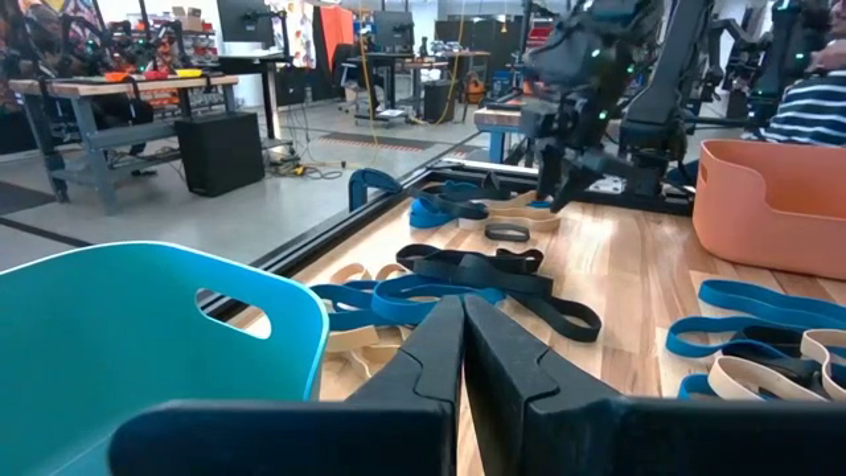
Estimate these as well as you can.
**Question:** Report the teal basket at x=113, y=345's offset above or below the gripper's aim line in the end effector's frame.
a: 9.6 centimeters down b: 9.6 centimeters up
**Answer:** a

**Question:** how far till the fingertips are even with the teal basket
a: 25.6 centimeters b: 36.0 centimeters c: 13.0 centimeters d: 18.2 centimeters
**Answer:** c

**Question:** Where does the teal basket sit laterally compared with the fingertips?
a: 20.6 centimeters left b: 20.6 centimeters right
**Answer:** a

